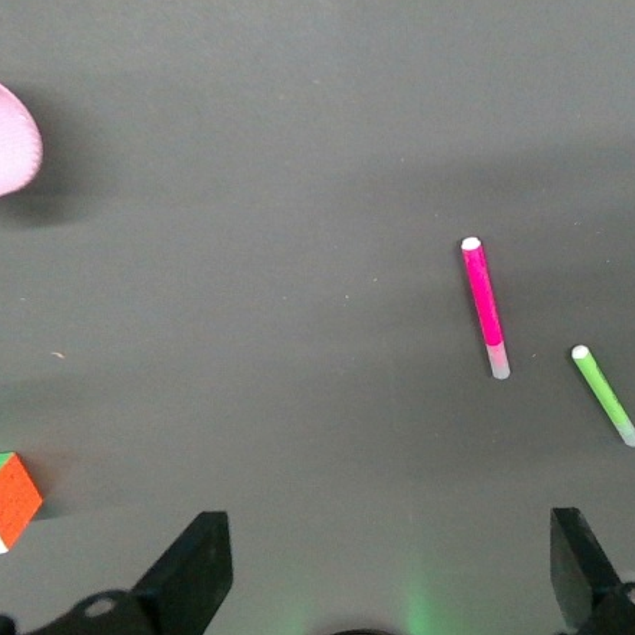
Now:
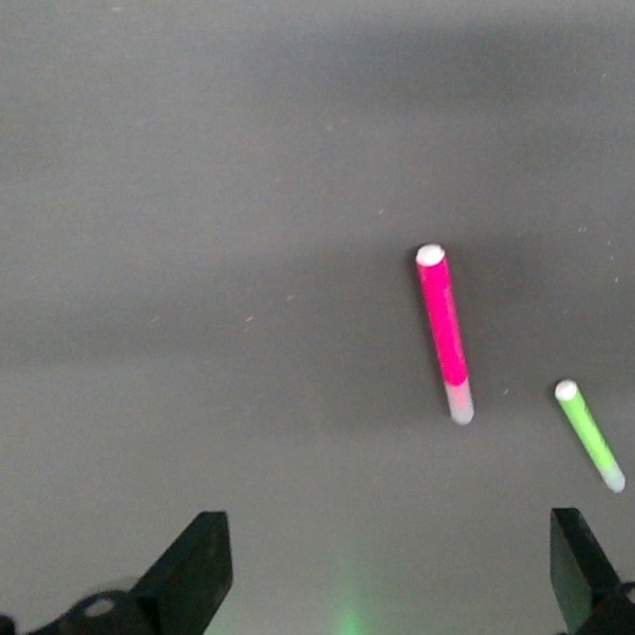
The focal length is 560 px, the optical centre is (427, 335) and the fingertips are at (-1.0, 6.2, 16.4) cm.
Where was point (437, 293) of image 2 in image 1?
[477, 270]
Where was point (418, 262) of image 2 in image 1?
[462, 248]
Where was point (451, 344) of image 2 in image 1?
[489, 311]
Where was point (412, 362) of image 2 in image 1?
[461, 329]
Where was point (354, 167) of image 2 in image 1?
[418, 186]
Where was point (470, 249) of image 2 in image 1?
[498, 241]
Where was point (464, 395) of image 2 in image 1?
[501, 355]
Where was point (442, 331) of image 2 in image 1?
[482, 301]
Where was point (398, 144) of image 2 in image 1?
[447, 173]
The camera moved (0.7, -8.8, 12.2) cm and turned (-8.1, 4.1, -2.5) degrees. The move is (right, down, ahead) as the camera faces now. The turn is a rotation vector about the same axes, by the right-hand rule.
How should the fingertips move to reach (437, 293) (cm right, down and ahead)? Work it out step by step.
Match in image 1: (477, 270)
Lens distortion: small
Corrected for the turn = (477, 270) rotated by (8.1, -4.1, 2.5) degrees = (442, 190)
Disparity in y = 190 - 293 = -103 px
Pixels from centre = 190 - 335 = -145 px
Depth = (focal length * move down - pixels from centre * move ahead) / disparity = (560 * (-8.8) - (-145) * 12.2) / (-103) = (-4928 - (-1769)) / (-103) = -3159 / (-103) = 30.7 cm
Right of the camera = (x - centre x) * depth / focal length = (437 - 427) * 30.7 / 560 = 0.5 cm
Down from the camera = (y - centre y) * depth / focal length = (293 - 335) * 30.7 / 560 = -2.3 cm
Offset = (right, down, depth) - fingertips = (0.5, -2.3, 30.7) - (-1.0, 6.2, 16.4) = (1.5, -8.5, 14.3) cm
If I closed now, would that point be between the fingertips? no
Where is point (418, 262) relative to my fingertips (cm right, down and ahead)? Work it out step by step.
Match in image 1: (462, 248)
Lens distortion: small
Corrected for the turn = (462, 248) rotated by (8.1, -4.1, 2.5) degrees = (428, 166)
Disparity in y = 166 - 262 = -96 px
Pixels from centre = 166 - 335 = -169 px
Depth = (focal length * move down - pixels from centre * move ahead) / disparity = (560 * (-8.8) - (-169) * 12.2) / (-96) = (-4928 - (-2061.8)) / (-96) = -2866.2 / (-96) = 29.9 cm
Right of the camera = (x - centre x) * depth / focal length = (418 - 427) * 29.9 / 560 = -0.5 cm
Down from the camera = (y - centre y) * depth / focal length = (262 - 335) * 29.9 / 560 = -3.9 cm
Offset = (right, down, depth) - fingertips = (-0.5, -3.9, 29.9) - (-1.0, 6.2, 16.4) = (0.5, -10.1, 13.5) cm
If I closed now, would that point be between the fingertips? no
